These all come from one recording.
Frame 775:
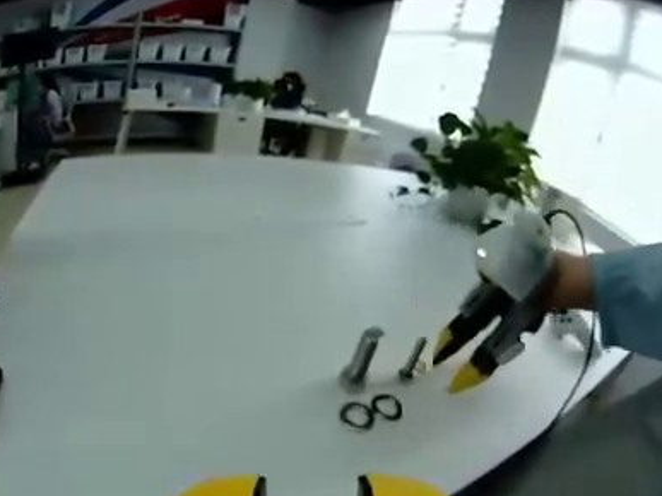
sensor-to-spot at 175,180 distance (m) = 0.846
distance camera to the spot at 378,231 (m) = 0.802
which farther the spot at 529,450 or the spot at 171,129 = spot at 171,129
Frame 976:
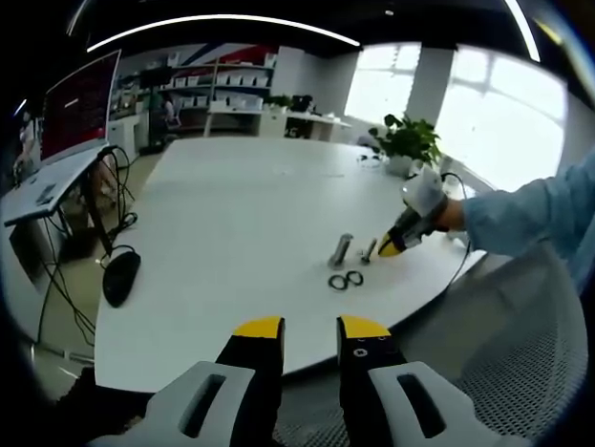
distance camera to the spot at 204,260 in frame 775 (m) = 0.523
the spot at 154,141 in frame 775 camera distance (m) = 4.439
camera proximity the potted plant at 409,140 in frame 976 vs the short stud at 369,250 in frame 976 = short stud
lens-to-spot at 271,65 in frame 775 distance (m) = 4.910
